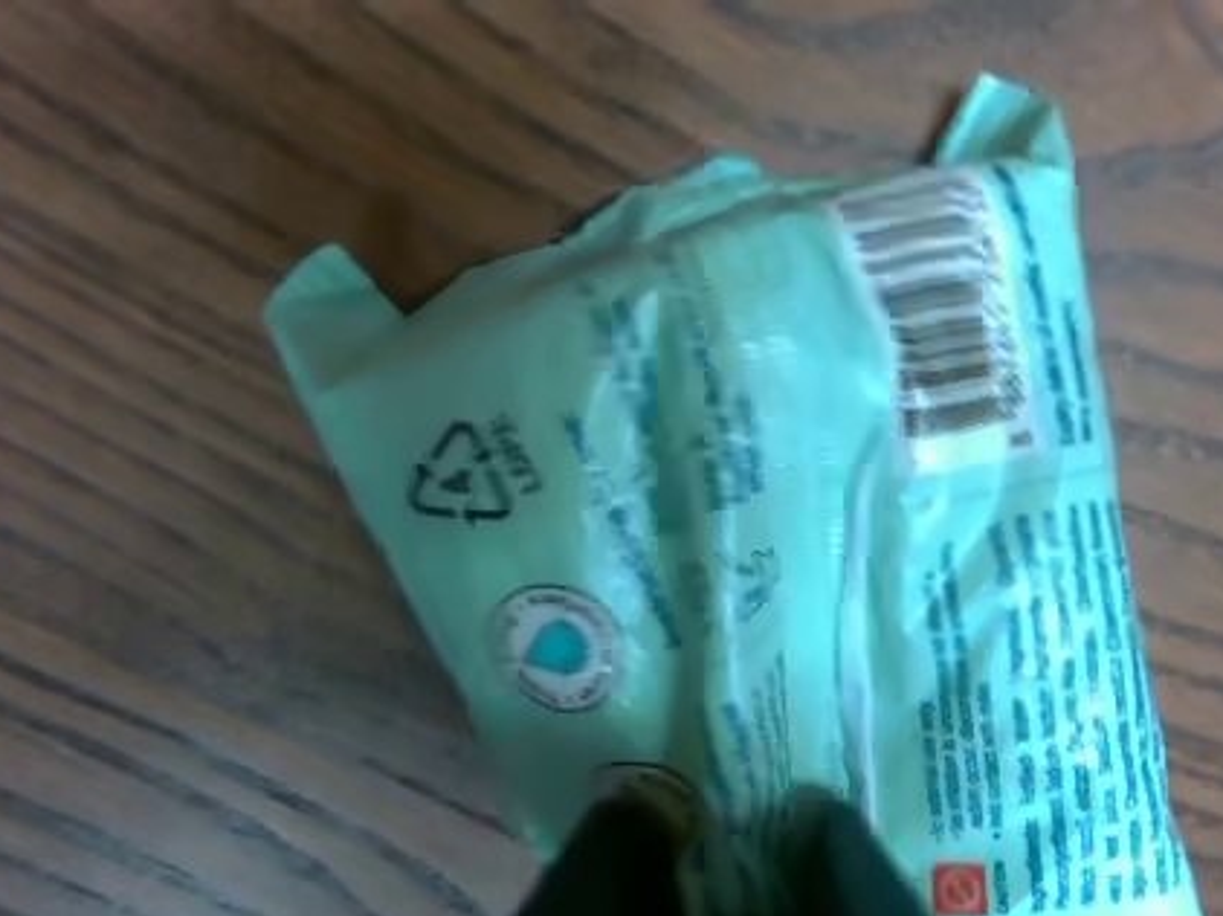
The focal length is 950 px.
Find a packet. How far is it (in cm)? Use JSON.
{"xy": [763, 552], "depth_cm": 8.0}
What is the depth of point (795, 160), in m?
0.108
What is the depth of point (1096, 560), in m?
0.088
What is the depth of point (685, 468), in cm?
8.0
